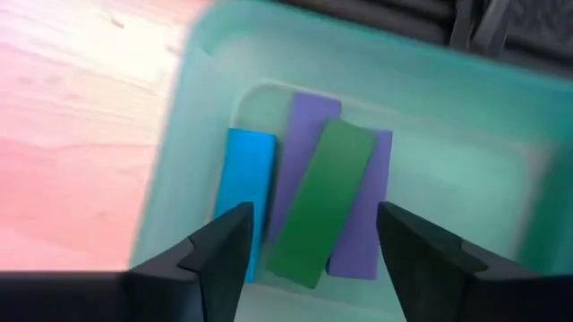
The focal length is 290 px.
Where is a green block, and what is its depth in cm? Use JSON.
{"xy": [320, 208], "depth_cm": 13.3}
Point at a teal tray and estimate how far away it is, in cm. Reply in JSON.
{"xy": [476, 114], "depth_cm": 15.5}
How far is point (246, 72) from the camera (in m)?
0.157
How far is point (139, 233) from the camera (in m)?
0.157
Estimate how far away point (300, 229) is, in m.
0.133
